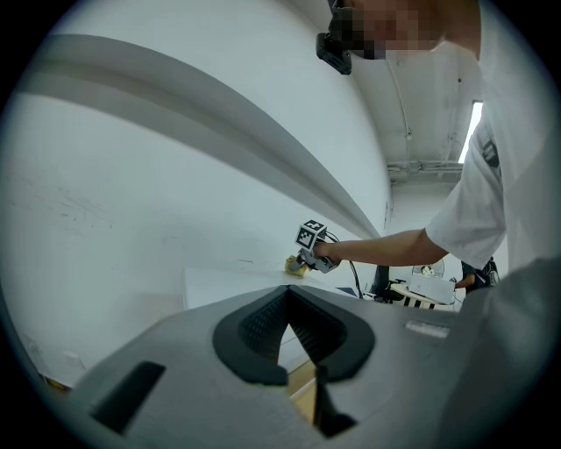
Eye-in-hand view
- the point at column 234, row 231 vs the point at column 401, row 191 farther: the point at column 401, row 191
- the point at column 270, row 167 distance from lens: 22.6 in
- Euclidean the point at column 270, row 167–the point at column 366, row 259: 20.4 in
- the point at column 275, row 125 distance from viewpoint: 15.8 in
